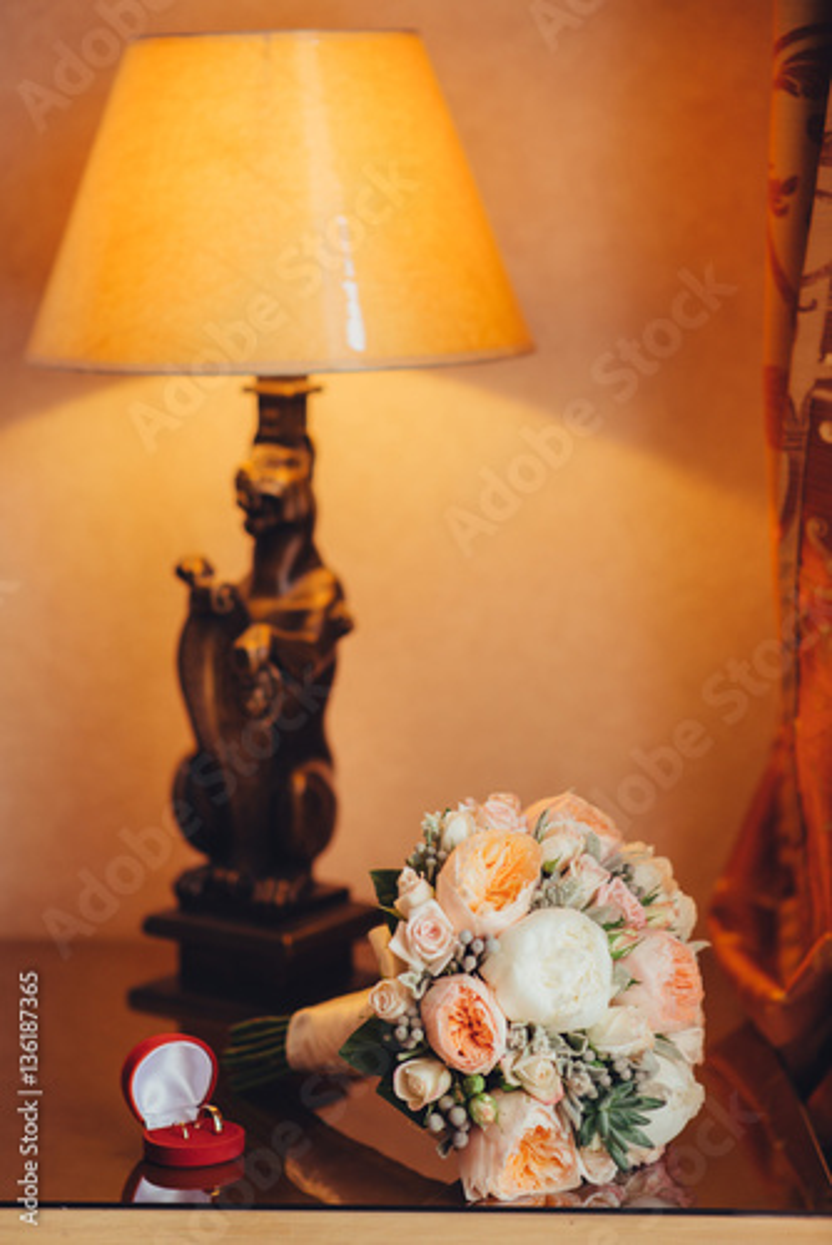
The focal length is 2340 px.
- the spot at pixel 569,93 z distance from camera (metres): 1.44
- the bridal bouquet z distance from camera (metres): 1.07
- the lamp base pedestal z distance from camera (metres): 1.31
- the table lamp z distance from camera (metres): 1.21
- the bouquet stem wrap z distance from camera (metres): 1.21
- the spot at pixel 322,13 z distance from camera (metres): 1.44
